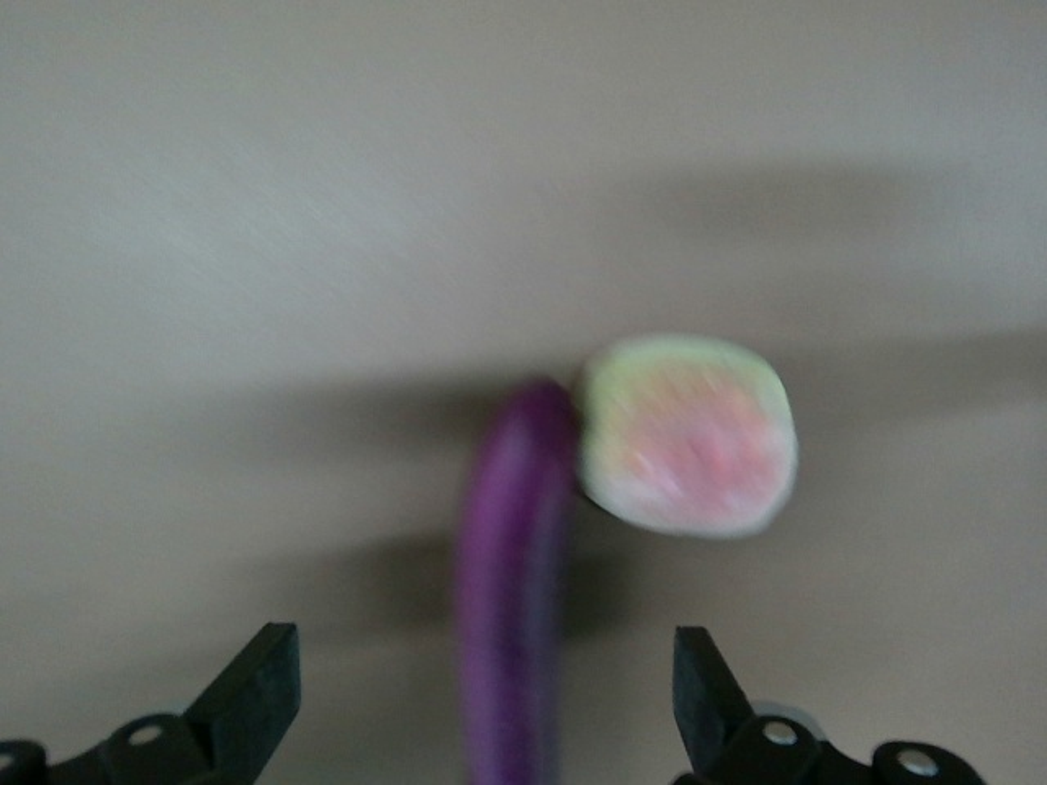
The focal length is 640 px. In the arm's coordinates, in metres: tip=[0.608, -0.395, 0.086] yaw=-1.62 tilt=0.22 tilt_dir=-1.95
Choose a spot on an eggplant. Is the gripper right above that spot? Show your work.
Eggplant: pixel (511, 573)
Where the gripper would land: (461, 546)
Offset right in the image ≈ 0.015 m
Offset up in the image ≈ -0.006 m
Image right, in the arm's axes = (cos(yaw), sin(yaw)) = (cos(-1.62), sin(-1.62)) = (-0.049, -0.999)
Image up, in the arm's axes = (-sin(yaw), cos(yaw)) = (0.999, -0.049)
Move = offset right × image right + offset up × image up = 0.015 × (-0.049, -0.999) + (-0.006) × (0.999, -0.049) = (-0.007, -0.015) m
New position = tip + move = (0.608, -0.395) + (-0.007, -0.015) = (0.601, -0.410) m
Distance to move = √((-0.007)² + (-0.015)²) = 0.017 m
Lined up (within 0.02 m)? 0.017 < 0.02, so yes
